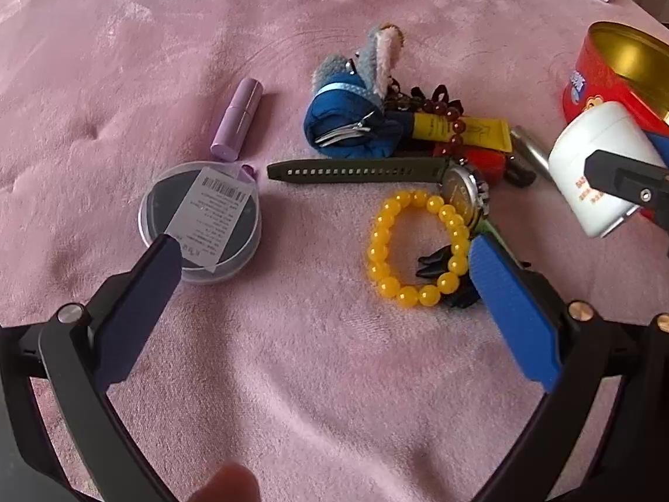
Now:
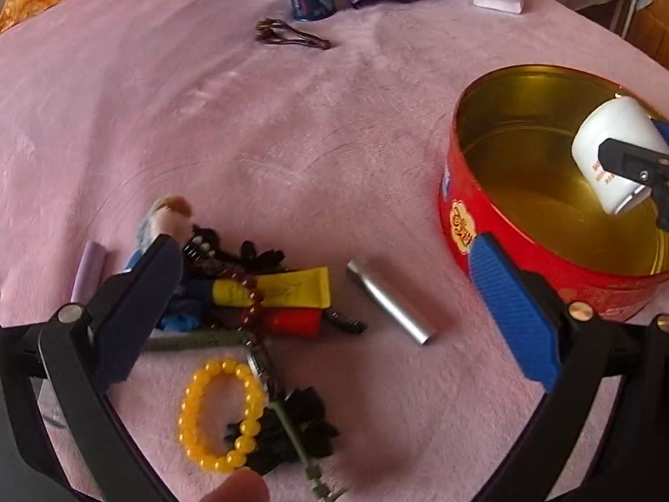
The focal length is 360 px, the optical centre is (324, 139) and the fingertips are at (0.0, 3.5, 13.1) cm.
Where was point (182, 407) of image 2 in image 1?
[373, 237]
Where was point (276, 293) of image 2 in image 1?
[472, 130]
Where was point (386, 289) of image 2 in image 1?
[545, 157]
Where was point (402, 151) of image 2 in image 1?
[533, 68]
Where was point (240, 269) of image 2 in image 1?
[442, 103]
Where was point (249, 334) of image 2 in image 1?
[452, 161]
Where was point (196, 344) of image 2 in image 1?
[384, 174]
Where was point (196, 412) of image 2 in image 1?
[387, 243]
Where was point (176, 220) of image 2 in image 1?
[396, 49]
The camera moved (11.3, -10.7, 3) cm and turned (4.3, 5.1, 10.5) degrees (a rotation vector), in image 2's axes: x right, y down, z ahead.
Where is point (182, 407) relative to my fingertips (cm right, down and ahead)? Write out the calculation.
In image 1: (373, 237)
Lens distortion: too large to triangulate
Depth by eye ≈ 17.0 cm
Right of the camera ≈ -9.1 cm
Down from the camera ≈ 17.3 cm
From the fingertips = (right, down, depth) − fingertips = (-9.1, 17.3, 17.0) − (0.0, 3.5, 13.1) = (-9.1, 13.8, 3.9) cm
Between the fingers? no
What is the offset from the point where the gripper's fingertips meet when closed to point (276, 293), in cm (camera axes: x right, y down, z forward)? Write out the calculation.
In image 1: (472, 130)
Lens distortion: too large to triangulate
Depth by eye ≈ 22.1 cm
Right of the camera ≈ -3.2 cm
Down from the camera ≈ 10.2 cm
From the fingertips = (right, down, depth) − fingertips = (-3.2, 10.2, 22.1) − (0.0, 3.5, 13.1) = (-3.2, 6.7, 9.0) cm
Between the fingers? no
